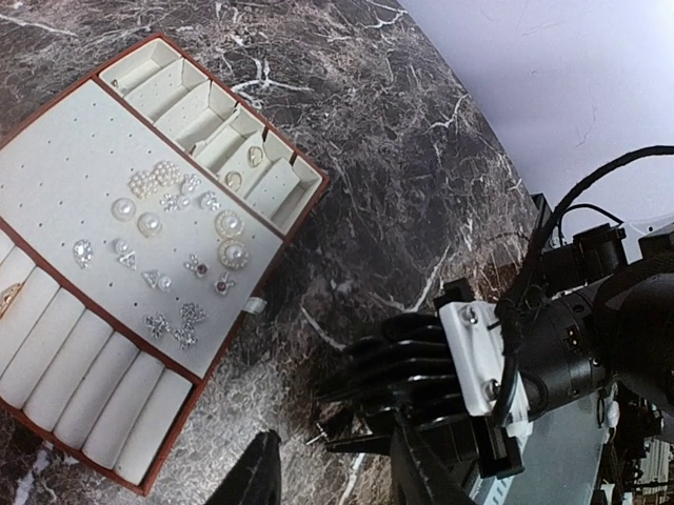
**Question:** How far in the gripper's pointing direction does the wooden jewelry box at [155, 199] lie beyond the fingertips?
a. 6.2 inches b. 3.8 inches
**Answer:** b

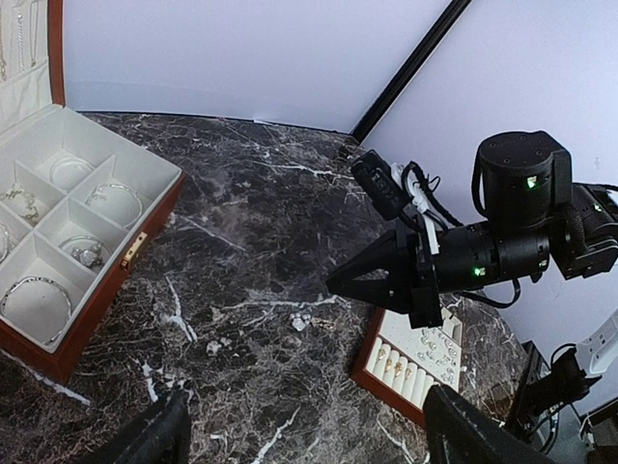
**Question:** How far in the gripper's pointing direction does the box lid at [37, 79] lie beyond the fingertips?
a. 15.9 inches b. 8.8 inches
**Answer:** b

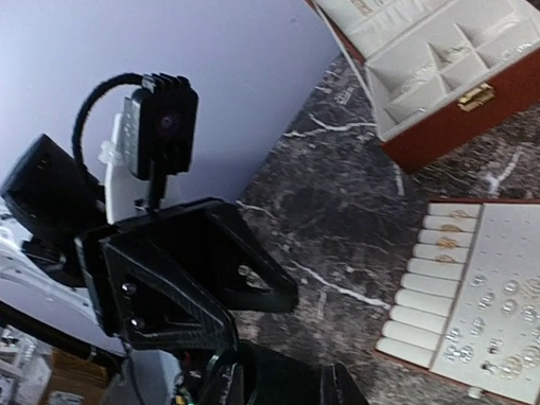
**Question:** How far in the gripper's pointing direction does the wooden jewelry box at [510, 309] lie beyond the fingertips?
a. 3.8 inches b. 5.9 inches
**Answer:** a

